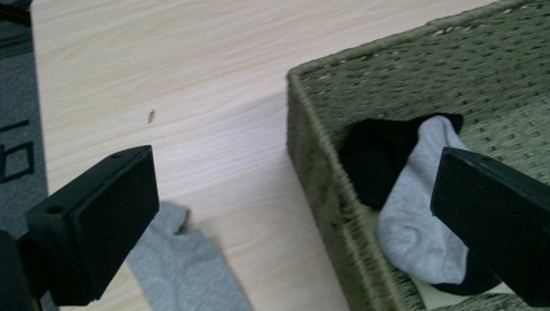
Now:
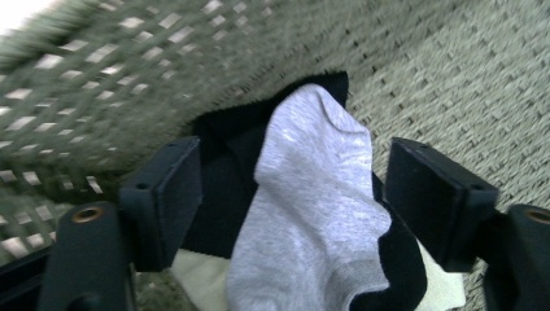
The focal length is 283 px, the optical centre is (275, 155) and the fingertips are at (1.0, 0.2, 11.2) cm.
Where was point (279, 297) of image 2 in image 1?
[421, 230]
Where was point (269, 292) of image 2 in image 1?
[412, 226]
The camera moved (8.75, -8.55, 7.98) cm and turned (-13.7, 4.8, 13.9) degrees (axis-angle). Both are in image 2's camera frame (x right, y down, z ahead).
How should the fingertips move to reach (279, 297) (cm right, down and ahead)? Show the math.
In image 1: (421, 230)
Lens distortion: small
Without the rotation = (421, 230) rotated by (13.7, -4.8, -13.9) degrees = (395, 128)
Disparity in y = 128 - 297 = -169 px
Pixels from centre = 128 - 155 = -27 px
Depth = (focal length * move down - pixels from centre * move ahead) / disparity = (283 * (-8.55) - (-27) * 7.98) / (-169) = (-2419.65 - (-215.46)) / (-169) = -2204.19 / (-169) = 13.0 cm
Right of the camera = (x - centre x) * depth / focal length = (279 - 275) * 13.0 / 283 = 0.2 cm
Down from the camera = (y - centre y) * depth / focal length = (297 - 155) * 13.0 / 283 = 6.5 cm
From the fingertips = (right, down, depth) - fingertips = (0.2, 6.5, 13.0) - (1.0, 0.2, 11.2) = (-0.8, 6.3, 1.8) cm
Would the fingertips close on that exact spot? no
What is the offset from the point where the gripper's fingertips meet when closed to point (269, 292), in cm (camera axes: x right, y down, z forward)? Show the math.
In image 1: (412, 226)
Lens distortion: small
Without the rotation = (412, 226) rotated by (13.7, -4.8, -13.9) degrees = (386, 126)
Disparity in y = 126 - 292 = -166 px
Pixels from centre = 126 - 155 = -29 px
Depth = (focal length * move down - pixels from centre * move ahead) / disparity = (283 * (-8.55) - (-29) * 7.98) / (-166) = (-2419.65 - (-231.42)) / (-166) = -2188.23 / (-166) = 13.2 cm
Right of the camera = (x - centre x) * depth / focal length = (269 - 275) * 13.2 / 283 = -0.3 cm
Down from the camera = (y - centre y) * depth / focal length = (292 - 155) * 13.2 / 283 = 6.4 cm
From the fingertips = (right, down, depth) - fingertips = (-0.3, 6.4, 13.2) - (1.0, 0.2, 11.2) = (-1.3, 6.2, 2.0) cm
Would the fingertips close on that exact spot? no
